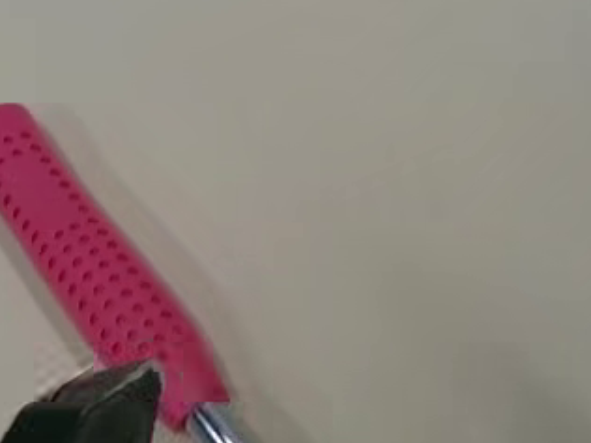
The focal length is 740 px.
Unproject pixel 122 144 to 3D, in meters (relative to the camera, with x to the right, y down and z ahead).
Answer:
(-0.046, -0.020, 0.203)

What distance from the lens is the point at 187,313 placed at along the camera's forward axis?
177mm

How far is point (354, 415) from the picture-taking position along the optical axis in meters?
0.160

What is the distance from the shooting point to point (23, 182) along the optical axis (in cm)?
18.3

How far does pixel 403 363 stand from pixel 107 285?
0.069 m

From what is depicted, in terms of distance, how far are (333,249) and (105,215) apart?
5.6 centimetres

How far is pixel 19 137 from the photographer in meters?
0.191

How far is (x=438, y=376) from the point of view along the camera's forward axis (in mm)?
162

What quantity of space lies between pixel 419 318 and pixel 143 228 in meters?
0.073

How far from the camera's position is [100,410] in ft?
0.249

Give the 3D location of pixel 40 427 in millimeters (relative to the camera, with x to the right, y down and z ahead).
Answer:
(-25, 21, 73)

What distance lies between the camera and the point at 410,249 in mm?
181

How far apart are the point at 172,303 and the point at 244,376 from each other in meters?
0.023

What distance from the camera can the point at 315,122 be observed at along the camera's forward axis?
0.665ft

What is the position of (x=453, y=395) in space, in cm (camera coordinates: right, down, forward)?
(3.5, 3.9, 16.0)

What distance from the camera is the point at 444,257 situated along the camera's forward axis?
17.9cm
